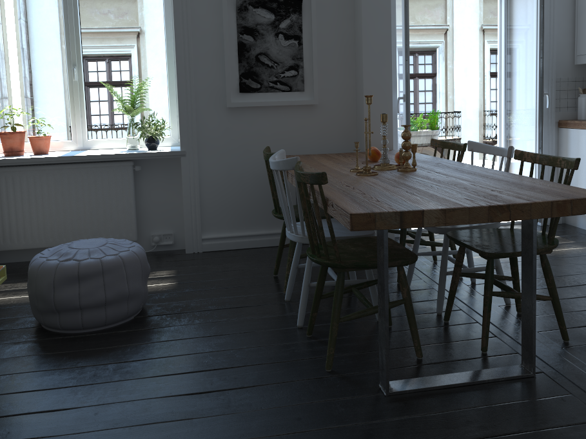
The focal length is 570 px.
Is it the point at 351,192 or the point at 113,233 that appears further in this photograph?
the point at 113,233

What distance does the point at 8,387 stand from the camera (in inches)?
93.3

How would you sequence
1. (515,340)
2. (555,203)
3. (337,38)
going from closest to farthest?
(555,203) < (515,340) < (337,38)

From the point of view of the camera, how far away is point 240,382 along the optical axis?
2339 mm

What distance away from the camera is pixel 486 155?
1354 cm

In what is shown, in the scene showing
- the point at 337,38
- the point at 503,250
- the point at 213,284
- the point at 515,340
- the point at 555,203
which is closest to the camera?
the point at 555,203

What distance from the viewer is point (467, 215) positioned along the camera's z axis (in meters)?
2.00

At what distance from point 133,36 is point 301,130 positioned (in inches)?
60.7

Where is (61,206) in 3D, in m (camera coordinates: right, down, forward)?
(-1.66, -0.10, 4.10)

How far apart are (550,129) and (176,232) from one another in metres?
3.13

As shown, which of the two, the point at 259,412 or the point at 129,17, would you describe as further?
the point at 129,17

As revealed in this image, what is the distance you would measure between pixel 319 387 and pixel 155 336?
36.7 inches

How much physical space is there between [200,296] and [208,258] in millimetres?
809

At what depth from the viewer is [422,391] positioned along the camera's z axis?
7.26 feet

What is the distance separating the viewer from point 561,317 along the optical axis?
2.55m

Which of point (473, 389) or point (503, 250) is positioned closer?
point (473, 389)

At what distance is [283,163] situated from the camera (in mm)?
2711

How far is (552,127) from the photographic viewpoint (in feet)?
15.1

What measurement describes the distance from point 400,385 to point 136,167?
8.76ft

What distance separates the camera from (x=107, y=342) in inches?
109

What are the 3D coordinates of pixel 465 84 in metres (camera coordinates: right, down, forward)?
(4.06, -3.17, 13.01)

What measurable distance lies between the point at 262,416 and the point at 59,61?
3.41 metres

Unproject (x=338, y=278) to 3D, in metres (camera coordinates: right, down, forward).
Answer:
(0.19, 0.24, 2.38)
